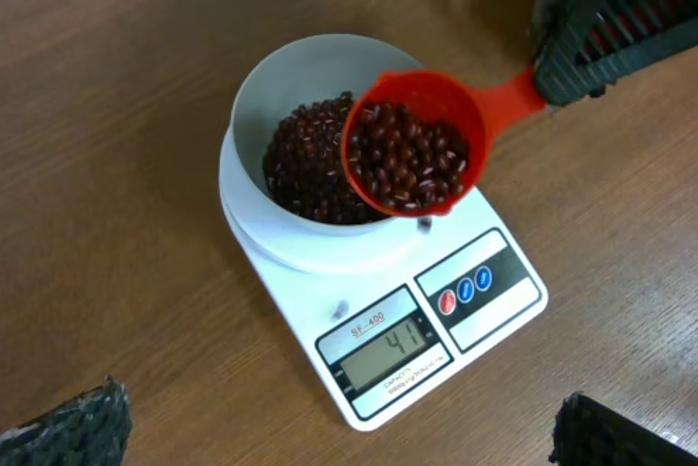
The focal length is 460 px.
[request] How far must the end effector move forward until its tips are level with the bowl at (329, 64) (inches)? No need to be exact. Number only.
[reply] 9
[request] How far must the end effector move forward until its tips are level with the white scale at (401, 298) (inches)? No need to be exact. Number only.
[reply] 7
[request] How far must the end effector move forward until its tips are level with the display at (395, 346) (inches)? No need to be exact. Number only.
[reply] 6
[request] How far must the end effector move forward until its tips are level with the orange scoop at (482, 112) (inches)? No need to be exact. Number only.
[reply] 4
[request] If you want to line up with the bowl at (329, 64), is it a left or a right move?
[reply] left
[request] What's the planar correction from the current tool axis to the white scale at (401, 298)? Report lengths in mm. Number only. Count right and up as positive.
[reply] [32, -77]
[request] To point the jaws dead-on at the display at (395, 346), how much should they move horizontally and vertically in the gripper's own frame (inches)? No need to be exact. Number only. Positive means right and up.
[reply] [1, -4]
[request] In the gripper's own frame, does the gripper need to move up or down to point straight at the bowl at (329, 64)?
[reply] up
